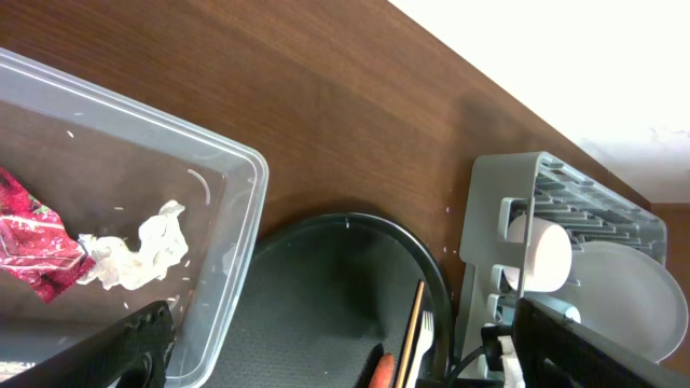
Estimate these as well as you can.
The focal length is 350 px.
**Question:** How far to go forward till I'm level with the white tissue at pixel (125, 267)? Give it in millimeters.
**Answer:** 163mm

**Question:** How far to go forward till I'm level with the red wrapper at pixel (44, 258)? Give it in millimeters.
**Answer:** 149mm

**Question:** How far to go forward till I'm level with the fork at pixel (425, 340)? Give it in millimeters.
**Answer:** 272mm

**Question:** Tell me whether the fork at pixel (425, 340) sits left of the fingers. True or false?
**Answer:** False

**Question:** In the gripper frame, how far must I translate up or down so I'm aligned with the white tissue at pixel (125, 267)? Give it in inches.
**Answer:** 4.4in down

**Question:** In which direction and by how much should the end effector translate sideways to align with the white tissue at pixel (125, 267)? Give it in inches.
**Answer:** 7.3in left

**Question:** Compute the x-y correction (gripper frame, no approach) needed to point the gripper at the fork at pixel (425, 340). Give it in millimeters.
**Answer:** 109mm right, 317mm down

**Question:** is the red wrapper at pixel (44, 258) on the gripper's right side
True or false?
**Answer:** False

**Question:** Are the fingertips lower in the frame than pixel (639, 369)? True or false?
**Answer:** False

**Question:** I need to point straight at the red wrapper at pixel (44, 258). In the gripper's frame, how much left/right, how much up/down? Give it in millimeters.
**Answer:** 233mm left, 90mm down

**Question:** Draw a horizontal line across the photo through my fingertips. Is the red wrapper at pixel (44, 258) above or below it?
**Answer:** Above

